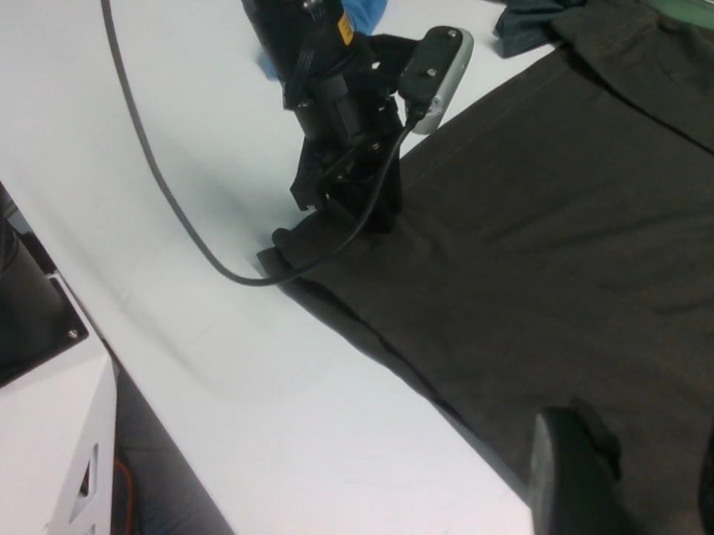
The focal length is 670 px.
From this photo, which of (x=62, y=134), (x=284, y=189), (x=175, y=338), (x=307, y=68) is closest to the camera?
(x=307, y=68)

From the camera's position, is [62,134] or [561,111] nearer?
[561,111]

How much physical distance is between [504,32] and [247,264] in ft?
1.21

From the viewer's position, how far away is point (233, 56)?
0.78 meters

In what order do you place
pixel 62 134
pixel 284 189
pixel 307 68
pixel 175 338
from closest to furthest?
1. pixel 307 68
2. pixel 175 338
3. pixel 284 189
4. pixel 62 134

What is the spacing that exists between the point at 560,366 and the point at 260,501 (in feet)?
0.71

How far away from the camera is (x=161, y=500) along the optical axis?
0.45 meters

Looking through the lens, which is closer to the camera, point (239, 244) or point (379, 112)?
point (379, 112)

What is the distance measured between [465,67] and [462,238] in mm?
148

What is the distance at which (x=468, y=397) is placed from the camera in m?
0.45

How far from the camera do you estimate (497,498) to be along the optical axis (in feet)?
1.32

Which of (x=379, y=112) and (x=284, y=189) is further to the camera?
(x=284, y=189)

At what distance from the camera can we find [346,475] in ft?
1.41

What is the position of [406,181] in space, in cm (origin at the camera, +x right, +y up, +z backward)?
(4.4, 7.6, -59.7)

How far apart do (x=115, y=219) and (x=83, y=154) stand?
11.6 centimetres

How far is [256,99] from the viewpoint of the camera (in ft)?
2.34

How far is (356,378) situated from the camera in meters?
0.47

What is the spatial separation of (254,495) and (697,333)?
314 mm

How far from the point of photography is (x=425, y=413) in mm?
447

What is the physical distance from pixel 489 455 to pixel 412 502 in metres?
0.06

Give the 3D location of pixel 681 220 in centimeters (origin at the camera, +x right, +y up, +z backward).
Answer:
(25.1, 3.7, -51.2)

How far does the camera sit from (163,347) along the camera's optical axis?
20.55 inches

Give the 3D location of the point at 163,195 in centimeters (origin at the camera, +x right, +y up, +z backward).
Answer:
(-17.9, 6.7, -63.9)
